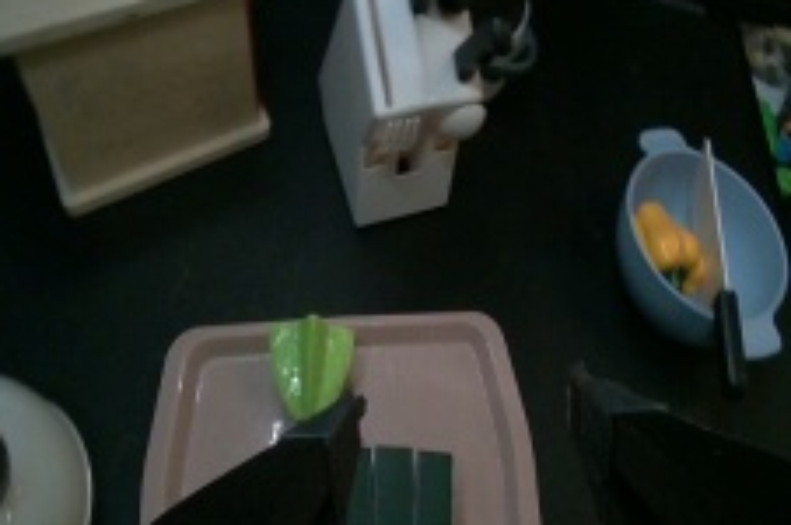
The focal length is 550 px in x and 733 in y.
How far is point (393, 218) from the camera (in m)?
0.40
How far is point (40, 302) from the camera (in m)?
0.34
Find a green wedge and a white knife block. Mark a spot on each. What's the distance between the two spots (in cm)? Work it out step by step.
Green wedge: pixel (316, 369), depth ~ 30.8 cm
White knife block: pixel (421, 89), depth ~ 31.8 cm
Offset in the image plane ~ 13.5 cm
Depth offset = 31.8 - 30.8 = 1.0 cm
Distance = sqrt(offset in the image plane**2 + depth offset**2) = sqrt(13.5**2 + 1.0**2) = 13.5 cm
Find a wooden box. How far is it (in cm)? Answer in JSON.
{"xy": [134, 29], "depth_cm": 32.3}
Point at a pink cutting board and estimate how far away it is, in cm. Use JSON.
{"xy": [481, 397], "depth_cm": 35.4}
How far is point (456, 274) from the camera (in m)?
0.39
